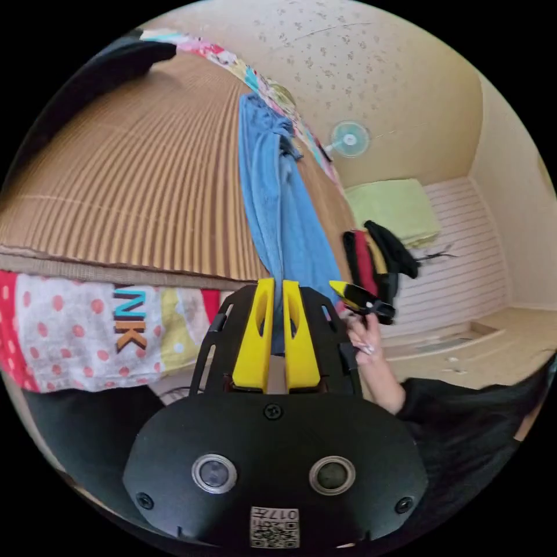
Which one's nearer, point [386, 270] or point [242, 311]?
Point [242, 311]
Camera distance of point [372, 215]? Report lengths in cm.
~190.1 centimetres
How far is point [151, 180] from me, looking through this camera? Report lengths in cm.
~10.8 centimetres
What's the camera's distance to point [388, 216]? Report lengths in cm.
~180.7 centimetres
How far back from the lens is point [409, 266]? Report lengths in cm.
~66.0 centimetres
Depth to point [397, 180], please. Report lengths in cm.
~174.1 centimetres
